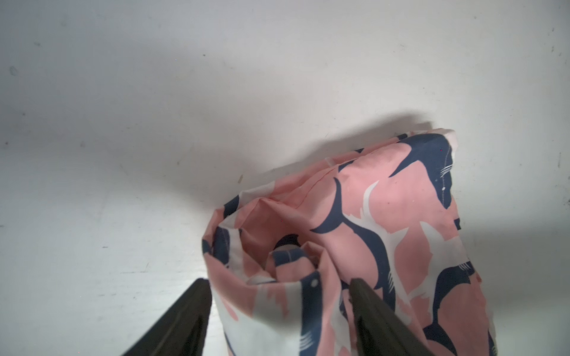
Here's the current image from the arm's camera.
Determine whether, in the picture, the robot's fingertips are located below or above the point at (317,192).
below

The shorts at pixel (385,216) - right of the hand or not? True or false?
true

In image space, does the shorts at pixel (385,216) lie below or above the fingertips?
above

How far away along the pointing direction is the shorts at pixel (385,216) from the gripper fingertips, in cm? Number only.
9.0

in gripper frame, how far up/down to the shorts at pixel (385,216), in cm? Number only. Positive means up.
-3.1

